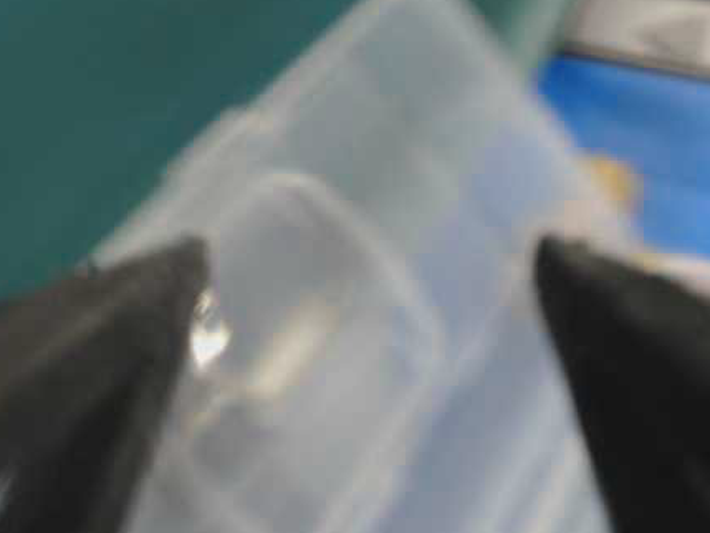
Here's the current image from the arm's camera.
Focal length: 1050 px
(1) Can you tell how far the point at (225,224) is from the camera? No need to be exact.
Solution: Estimated at 46 cm.
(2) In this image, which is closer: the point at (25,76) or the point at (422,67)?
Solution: The point at (25,76) is closest.
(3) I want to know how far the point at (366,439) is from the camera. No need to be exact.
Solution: Around 49 cm.
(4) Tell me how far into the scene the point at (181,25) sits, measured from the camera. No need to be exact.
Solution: Around 44 cm.
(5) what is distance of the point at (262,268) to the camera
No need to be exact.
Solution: 47 cm from the camera.
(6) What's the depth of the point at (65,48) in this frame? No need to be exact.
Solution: That's 39 cm.
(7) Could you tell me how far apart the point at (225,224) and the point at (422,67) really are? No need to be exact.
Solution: Roughly 16 cm in a straight line.
